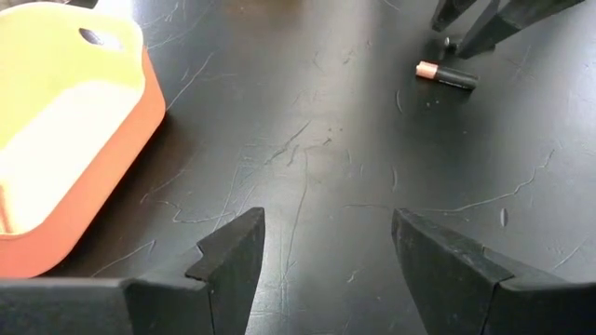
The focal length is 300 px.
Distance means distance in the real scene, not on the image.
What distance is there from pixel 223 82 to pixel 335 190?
0.13 metres

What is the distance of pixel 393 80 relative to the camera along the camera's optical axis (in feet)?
0.85

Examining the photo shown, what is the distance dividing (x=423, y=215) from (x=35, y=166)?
0.828 feet

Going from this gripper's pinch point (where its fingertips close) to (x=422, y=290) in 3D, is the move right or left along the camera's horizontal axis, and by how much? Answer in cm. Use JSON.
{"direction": "right", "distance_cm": 2.4}

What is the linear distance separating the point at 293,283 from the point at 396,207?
8.0 centimetres

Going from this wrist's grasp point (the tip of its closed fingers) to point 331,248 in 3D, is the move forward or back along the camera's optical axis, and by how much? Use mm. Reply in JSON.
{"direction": "forward", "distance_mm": 69}

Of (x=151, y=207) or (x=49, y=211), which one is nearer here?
(x=49, y=211)

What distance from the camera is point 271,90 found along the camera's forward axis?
0.802 feet

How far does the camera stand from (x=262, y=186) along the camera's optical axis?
0.650 ft

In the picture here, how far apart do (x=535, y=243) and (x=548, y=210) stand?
0.03 metres

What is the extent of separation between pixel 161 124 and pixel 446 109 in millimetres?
221

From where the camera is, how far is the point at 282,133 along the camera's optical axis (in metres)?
0.22

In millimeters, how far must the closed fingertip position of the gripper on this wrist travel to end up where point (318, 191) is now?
89

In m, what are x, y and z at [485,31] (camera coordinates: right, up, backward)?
(0.119, 0.090, -0.192)

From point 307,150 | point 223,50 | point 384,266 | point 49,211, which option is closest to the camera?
point 49,211

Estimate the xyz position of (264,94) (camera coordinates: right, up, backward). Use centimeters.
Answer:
(-2.9, 6.1, -24.2)

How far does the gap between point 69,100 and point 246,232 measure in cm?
22.3

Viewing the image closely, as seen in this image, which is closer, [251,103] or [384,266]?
[384,266]

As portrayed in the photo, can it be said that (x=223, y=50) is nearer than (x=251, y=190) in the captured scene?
No

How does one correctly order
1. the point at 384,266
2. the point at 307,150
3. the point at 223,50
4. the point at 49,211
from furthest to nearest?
the point at 223,50
the point at 307,150
the point at 384,266
the point at 49,211

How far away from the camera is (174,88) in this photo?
0.784ft

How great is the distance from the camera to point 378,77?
260 millimetres

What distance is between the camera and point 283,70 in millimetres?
259

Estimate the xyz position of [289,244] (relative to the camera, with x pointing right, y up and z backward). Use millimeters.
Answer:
(-7, -44, -178)

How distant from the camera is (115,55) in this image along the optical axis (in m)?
0.20

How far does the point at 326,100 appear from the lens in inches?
9.52

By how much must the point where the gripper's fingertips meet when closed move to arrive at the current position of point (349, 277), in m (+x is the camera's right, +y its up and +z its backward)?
(0.017, -0.042, -0.061)
